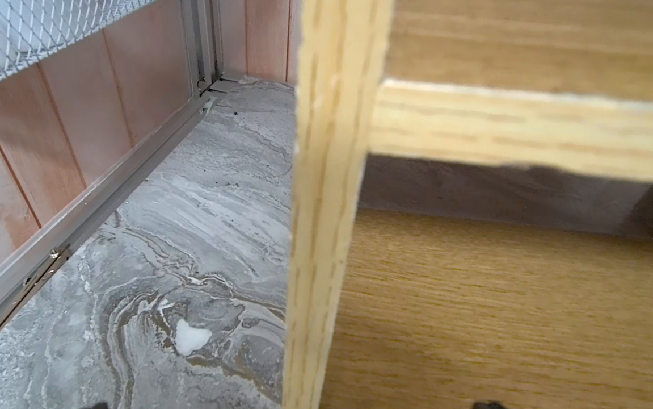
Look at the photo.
(1) How big is the depth gap between point x=226, y=88 and point x=467, y=242? A rough figure will do. Say it as you would aloud.
Solution: seven inches
(2) I need the actual distance from point x=467, y=242 to point x=226, y=88, not the on-screen one. A rough figure will do. Say it as you would aloud.
Solution: twelve inches
(3) i need the depth for point x=9, y=365
A rough figure will do. Say it as you would aloud.
Solution: seven inches
(4) For this image, determine the depth of point x=571, y=16. A rough figure will do. Say it as you would aloud.
Solution: three inches
(5) Let me check the distance from point x=582, y=304 to point x=471, y=270. A rough figure will do. Say it as you would aloud.
Solution: two inches
